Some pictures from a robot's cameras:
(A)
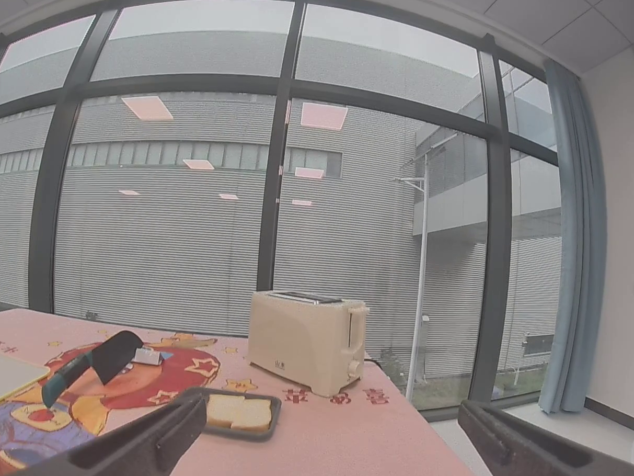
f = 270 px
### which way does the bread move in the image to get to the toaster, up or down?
Up.

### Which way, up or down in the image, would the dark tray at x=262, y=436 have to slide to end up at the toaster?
Up.

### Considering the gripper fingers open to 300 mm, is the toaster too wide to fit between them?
No.

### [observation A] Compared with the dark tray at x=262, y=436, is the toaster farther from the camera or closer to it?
Farther.

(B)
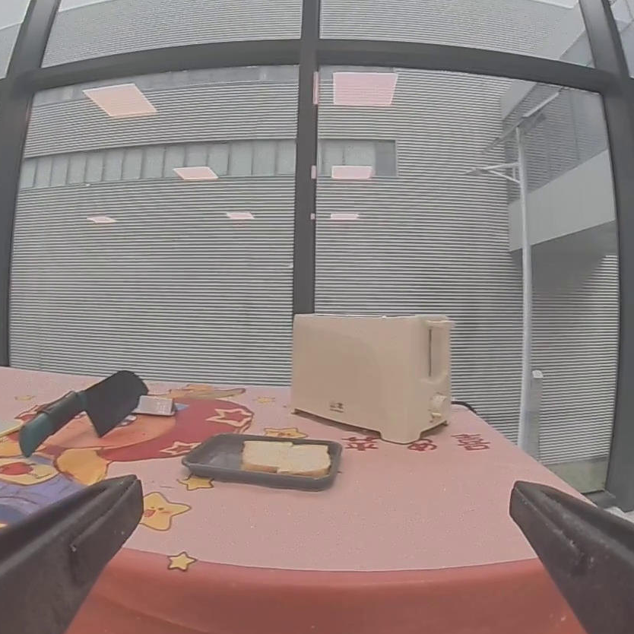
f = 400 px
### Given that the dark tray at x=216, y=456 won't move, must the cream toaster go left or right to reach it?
Left.

